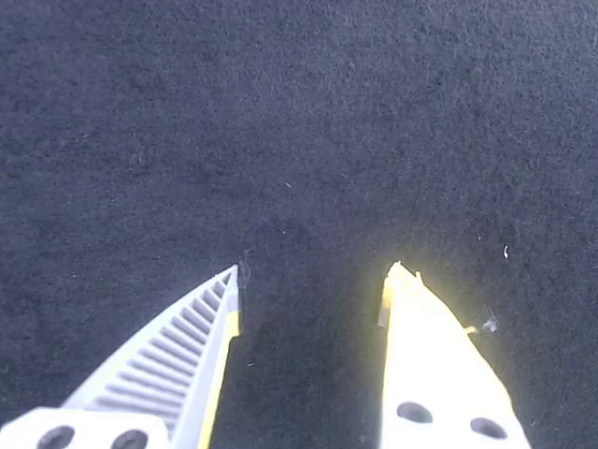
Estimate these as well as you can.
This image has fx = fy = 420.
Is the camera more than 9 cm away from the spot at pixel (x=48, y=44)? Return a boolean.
True
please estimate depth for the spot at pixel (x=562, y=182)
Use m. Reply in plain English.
The distance from the camera to the spot at pixel (x=562, y=182) is 0.212 m.
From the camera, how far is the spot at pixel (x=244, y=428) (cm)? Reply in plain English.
Relative to the camera, the spot at pixel (x=244, y=428) sits at a depth of 16.7 cm.
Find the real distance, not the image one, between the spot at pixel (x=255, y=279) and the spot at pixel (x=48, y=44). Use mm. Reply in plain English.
The 3D distance between the spot at pixel (x=255, y=279) and the spot at pixel (x=48, y=44) comes to 106 mm.
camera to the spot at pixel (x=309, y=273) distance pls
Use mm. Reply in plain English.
The z-distance from the camera to the spot at pixel (x=309, y=273) is 172 mm.
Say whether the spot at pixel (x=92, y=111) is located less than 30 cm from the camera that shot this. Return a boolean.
True
